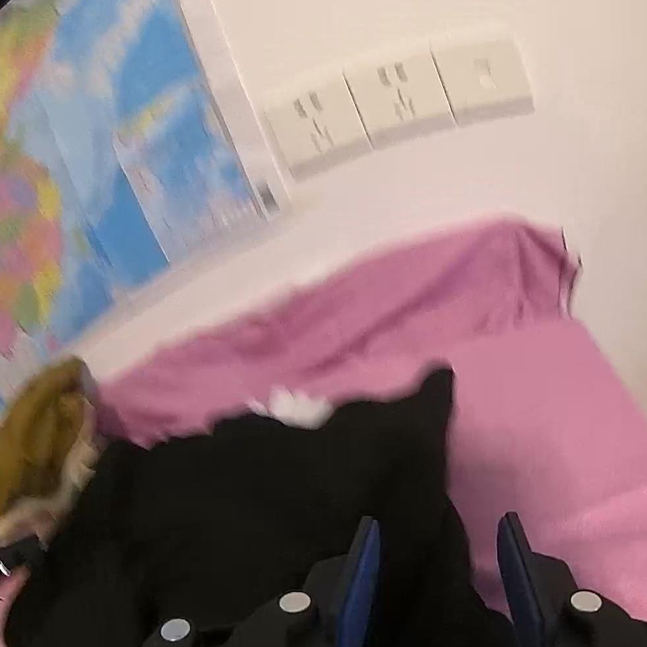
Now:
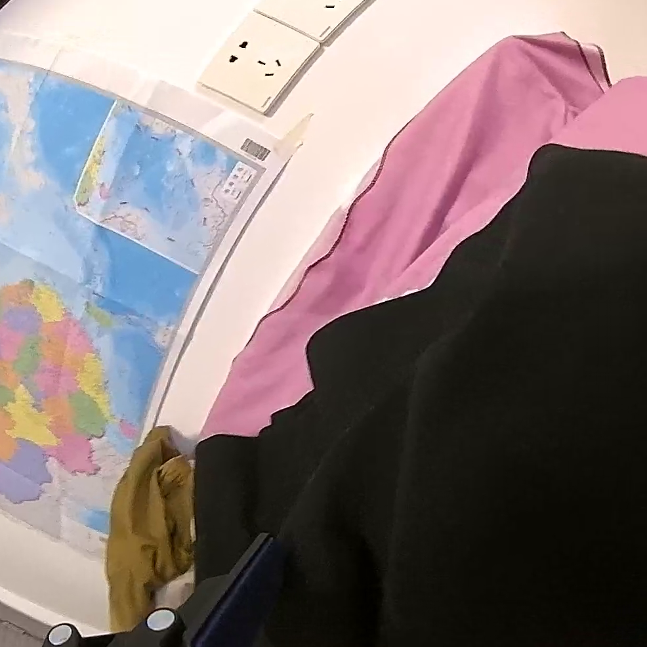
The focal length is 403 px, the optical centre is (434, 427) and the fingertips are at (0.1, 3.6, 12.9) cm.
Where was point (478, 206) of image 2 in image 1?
[393, 357]
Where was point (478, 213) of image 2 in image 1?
[386, 367]
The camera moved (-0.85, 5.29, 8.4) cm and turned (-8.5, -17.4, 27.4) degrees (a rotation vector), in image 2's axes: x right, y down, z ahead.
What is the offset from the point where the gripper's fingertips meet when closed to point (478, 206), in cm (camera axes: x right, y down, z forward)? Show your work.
In image 1: (393, 357)
Lens distortion: too large to triangulate
Depth ~ 26.0 cm
Right of the camera ~ 3.2 cm
Down from the camera ~ -16.1 cm
From the fingertips = (right, down, depth) - fingertips = (3.2, -16.1, 26.0) - (0.1, 3.6, 12.9) = (3.1, -19.7, 13.1) cm
Between the fingers? no
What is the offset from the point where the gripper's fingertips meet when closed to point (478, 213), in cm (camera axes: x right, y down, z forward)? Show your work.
In image 1: (386, 367)
Lens distortion: too large to triangulate
Depth ~ 25.8 cm
Right of the camera ~ 3.1 cm
Down from the camera ~ -15.3 cm
From the fingertips = (right, down, depth) - fingertips = (3.1, -15.3, 25.8) - (0.1, 3.6, 12.9) = (3.0, -18.9, 12.9) cm
Between the fingers? no
